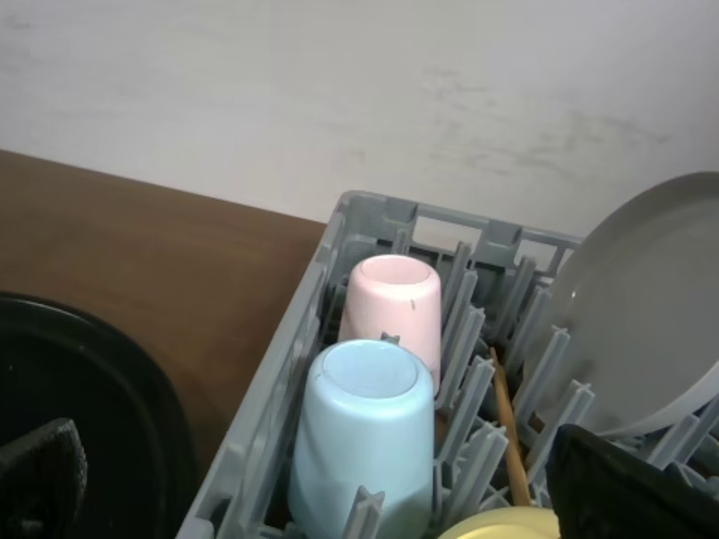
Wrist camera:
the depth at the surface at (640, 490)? About 7.4 cm.
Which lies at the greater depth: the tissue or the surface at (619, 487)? Can't see any tissue.
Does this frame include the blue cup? Yes.
